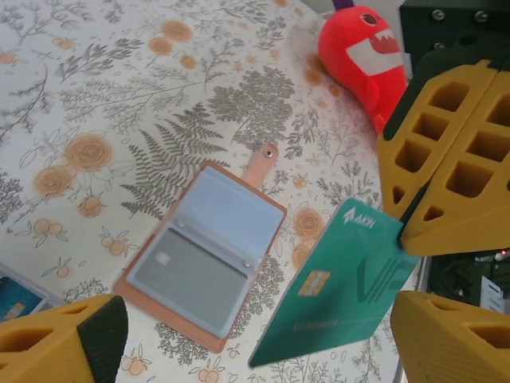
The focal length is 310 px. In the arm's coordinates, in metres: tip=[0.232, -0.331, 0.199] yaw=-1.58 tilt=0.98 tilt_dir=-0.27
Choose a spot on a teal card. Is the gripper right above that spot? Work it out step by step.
Teal card: pixel (339, 291)
Spot straight below the gripper: (258, 308)
Error right in the picture ≈ 0.026 m
Error up in the picture ≈ 0.006 m
Picture right, in the arm's axes = (cos(yaw), sin(yaw)) = (cos(-1.58), sin(-1.58)) = (-0.009, -1.000)
Picture up, in the arm's axes = (-sin(yaw), cos(yaw)) = (1.000, -0.009)
Move = error right · picture right + error up · picture up = 0.026 · (-0.009, -1.000) + 0.006 · (1.000, -0.009) = (0.006, -0.026) m
New position = tip + move = (0.232, -0.331) + (0.006, -0.026) = (0.238, -0.357) m
Length of the move = √(0.006² + (-0.026)²) = 0.027 m
Lined up (within 0.02 m)? 0.027 ≥ 0.02, so no
